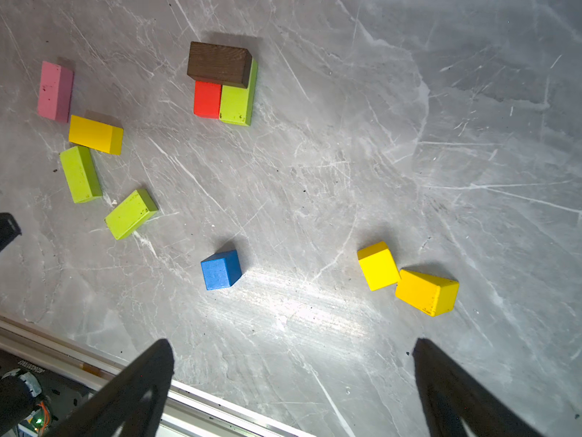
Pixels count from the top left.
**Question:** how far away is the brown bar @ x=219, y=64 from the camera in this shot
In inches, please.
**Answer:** 9.1in.

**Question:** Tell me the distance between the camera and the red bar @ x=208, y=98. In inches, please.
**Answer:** 10.0in.

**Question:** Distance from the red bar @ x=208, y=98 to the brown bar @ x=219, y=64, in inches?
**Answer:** 1.4in.

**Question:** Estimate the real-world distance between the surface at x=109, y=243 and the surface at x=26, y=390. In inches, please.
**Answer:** 9.6in.

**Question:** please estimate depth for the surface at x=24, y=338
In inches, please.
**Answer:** 14.8in.

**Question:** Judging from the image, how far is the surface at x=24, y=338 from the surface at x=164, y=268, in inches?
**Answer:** 10.9in.

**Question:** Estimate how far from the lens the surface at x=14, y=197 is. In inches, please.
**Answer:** 13.5in.

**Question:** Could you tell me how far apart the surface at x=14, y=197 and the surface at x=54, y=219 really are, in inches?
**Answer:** 2.9in.

